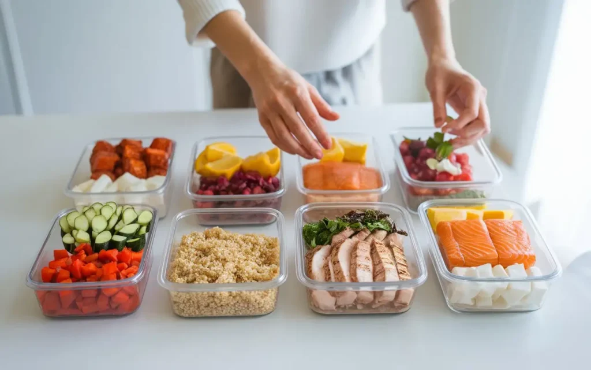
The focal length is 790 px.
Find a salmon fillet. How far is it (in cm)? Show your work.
Location: (511, 242)
Endpoints: (493, 219), (530, 266)
Apparent size = sqrt((530 - 493)**2 + (266 - 219)**2) = 60 px
Actual size ~ 8.1 cm
Depth = focal length * actual size / apparent size = 790 * 8.1 / 60 = 106.7 cm
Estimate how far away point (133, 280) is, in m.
1.01
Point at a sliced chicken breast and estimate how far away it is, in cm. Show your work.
Location: (343, 270)
Endpoints: (343, 241), (344, 305)
Apparent size = sqrt((344 - 343)**2 + (305 - 241)**2) = 64 px
Actual size ~ 8.4 cm
Depth = focal length * actual size / apparent size = 790 * 8.4 / 64 = 103.7 cm
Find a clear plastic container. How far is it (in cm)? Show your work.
Location: (482, 284)
Endpoints: (423, 225), (550, 282)
Apparent size = sqrt((550 - 423)**2 + (282 - 225)**2) = 139 px
Actual size ~ 18.7 cm
Depth = focal length * actual size / apparent size = 790 * 18.7 / 139 = 106.3 cm
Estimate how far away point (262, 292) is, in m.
1.03
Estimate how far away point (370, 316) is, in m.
1.06
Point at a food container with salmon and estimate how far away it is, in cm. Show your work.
Location: (488, 255)
Endpoints: (419, 206), (546, 294)
Apparent size = sqrt((546 - 419)**2 + (294 - 206)**2) = 155 px
Actual size ~ 20.7 cm
Depth = focal length * actual size / apparent size = 790 * 20.7 / 155 = 105.5 cm
